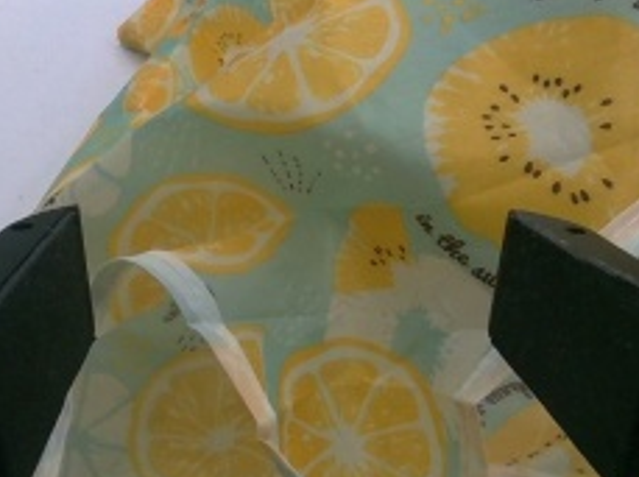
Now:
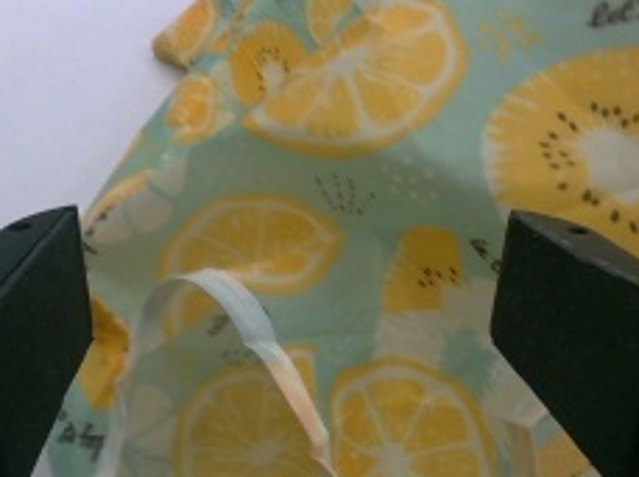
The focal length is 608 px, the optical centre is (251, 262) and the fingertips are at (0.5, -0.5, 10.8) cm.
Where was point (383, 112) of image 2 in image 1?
[326, 87]
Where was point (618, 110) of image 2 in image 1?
[559, 80]
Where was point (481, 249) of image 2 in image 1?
[426, 224]
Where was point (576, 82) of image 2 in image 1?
[518, 53]
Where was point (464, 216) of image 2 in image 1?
[408, 191]
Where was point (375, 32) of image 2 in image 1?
[319, 7]
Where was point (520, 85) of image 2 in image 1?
[463, 57]
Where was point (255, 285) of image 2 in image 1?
[200, 266]
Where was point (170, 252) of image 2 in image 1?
[119, 235]
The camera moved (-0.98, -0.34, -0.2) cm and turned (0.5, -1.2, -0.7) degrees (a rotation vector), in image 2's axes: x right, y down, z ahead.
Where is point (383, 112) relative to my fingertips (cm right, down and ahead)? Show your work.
In image 1: (326, 87)
Lens distortion: small
Corrected for the turn = (326, 87) rotated by (-0.5, 1.2, 0.7) degrees = (341, 93)
Shift in x = 341 - 383 = -42 px
Pixels from centre = 341 - 251 = 90 px
Depth = (focal length × move right - pixels from centre × move ahead) / shift = (608 × (-0.98) - 90 × (-0.2)) / (-42) = (-595.84 - (-18)) / (-42) = -577.84 / (-42) = 13.8 cm
Right of the camera = (x - centre x) × depth / focal length = (383 - 251) × 13.8 / 608 = 3.0 cm
Down from the camera = (y - centre y) × depth / focal length = (112 - 262) × 13.8 / 608 = -3.4 cm
Offset = (right, down, depth) - fingertips = (3.0, -3.4, 13.8) - (0.5, -0.5, 10.8) = (2.5, -2.9, 3.0) cm
Between the fingers? no
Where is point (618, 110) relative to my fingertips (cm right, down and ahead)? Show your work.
In image 1: (559, 80)
Lens distortion: small
Corrected for the turn = (559, 80) rotated by (-0.5, 1.2, 0.7) degrees = (577, 88)
Shift in x = 577 - 618 = -41 px
Pixels from centre = 577 - 251 = 326 px
Depth = (focal length × move right - pixels from centre × move ahead) / shift = (608 × (-0.98) - 326 × (-0.2)) / (-41) = (-595.84 - (-65.2)) / (-41) = -530.64 / (-41) = 12.9 cm
Right of the camera = (x - centre x) × depth / focal length = (618 - 251) × 12.9 / 608 = 7.8 cm
Down from the camera = (y - centre y) × depth / focal length = (110 - 262) × 12.9 / 608 = -3.2 cm
Offset = (right, down, depth) - fingertips = (7.8, -3.2, 12.9) - (0.5, -0.5, 10.8) = (7.3, -2.7, 2.1) cm
Between the fingers? no
